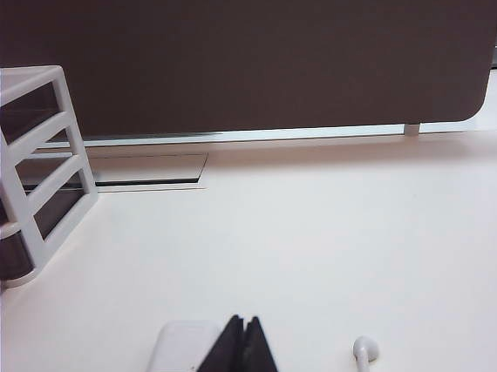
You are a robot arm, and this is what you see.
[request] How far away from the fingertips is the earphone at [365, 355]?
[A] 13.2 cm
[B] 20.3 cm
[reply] B
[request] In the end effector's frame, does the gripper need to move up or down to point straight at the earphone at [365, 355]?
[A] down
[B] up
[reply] A
